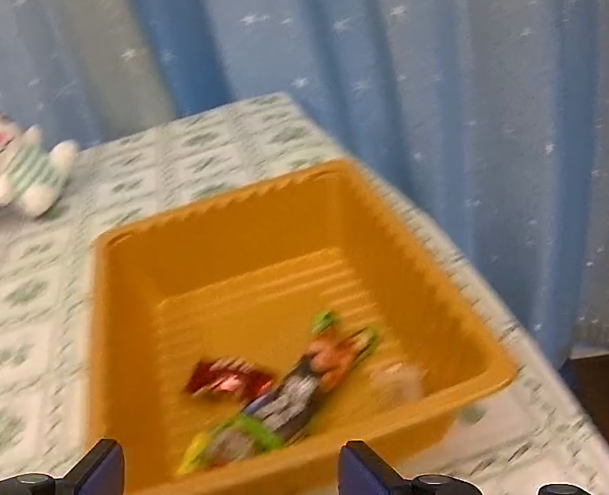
From the lens, point x=268, y=251 is about 18.4 inches away.
From the lens, point x=373, y=352 is about 14.7 inches away.
Point x=373, y=352 and point x=339, y=253 sit about 4.6 inches from each other.
With point x=300, y=149 set to zero depth, point x=502, y=159 sits at 10.8 inches.
The estimated distance from point x=268, y=251 to point x=300, y=149 is 8.2 inches.
The distance of point x=502, y=159 from point x=208, y=36 is about 19.7 inches.
Of point x=339, y=253 and point x=208, y=36, the shallower in depth is point x=339, y=253.
